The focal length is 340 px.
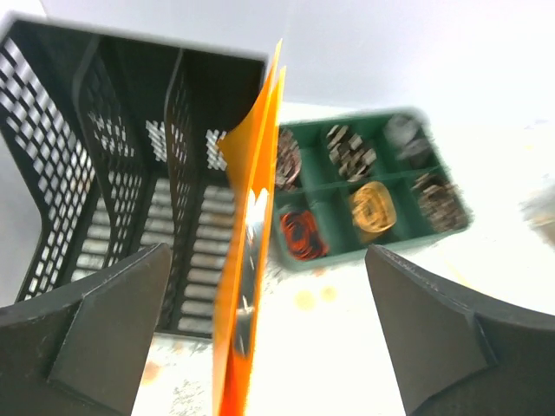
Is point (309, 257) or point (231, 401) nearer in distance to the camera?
point (231, 401)

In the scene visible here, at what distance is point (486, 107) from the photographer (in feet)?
2.317

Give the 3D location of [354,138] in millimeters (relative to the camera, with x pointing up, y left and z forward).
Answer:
(125, -143, 583)

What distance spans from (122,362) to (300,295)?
0.438 metres

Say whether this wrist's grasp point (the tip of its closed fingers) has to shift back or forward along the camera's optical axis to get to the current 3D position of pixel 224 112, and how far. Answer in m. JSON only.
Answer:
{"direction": "forward", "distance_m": 0.267}

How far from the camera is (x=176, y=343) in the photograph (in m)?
0.474

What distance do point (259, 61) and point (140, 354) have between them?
0.308m

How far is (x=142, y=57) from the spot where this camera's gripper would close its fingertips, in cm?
30.8

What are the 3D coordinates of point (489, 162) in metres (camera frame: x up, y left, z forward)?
(0.100, -0.448, 0.690)

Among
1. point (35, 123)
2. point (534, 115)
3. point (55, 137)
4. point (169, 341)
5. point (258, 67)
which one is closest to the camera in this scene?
point (258, 67)

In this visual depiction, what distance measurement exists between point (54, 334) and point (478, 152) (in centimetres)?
80.2

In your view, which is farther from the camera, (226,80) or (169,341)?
(169,341)

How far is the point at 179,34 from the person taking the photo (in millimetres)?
552

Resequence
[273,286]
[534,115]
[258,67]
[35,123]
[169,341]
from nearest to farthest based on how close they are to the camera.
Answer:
[258,67] → [35,123] → [169,341] → [273,286] → [534,115]

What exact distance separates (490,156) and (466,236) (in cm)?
20.8

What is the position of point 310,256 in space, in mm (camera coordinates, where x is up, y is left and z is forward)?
(-66, -57, 497)

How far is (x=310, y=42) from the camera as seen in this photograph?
22.25 inches

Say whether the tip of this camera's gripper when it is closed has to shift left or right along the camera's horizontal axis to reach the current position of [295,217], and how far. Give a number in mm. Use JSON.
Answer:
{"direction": "right", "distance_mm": 39}

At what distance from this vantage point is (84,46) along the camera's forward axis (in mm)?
348

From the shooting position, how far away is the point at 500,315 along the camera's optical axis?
2.85 inches

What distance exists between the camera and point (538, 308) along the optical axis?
0.566 meters

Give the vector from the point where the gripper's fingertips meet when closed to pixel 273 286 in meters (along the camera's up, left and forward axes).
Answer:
(-0.098, -0.006, 0.376)

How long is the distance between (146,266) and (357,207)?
1.455ft

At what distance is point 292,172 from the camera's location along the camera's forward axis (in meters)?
0.539

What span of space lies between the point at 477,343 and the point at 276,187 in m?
0.454

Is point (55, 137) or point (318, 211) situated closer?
point (55, 137)

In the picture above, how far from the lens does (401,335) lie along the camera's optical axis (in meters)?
0.112
